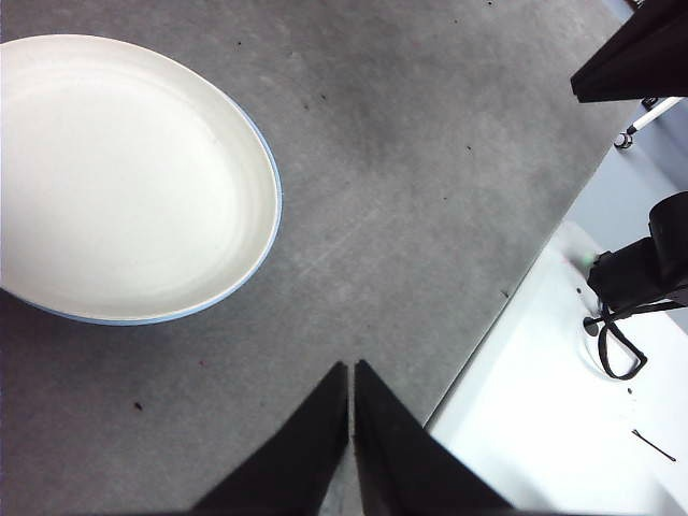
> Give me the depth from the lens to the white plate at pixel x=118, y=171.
12.9 inches.
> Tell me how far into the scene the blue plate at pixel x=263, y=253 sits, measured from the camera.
12.5 inches.
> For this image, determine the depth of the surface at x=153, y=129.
13.7 inches.
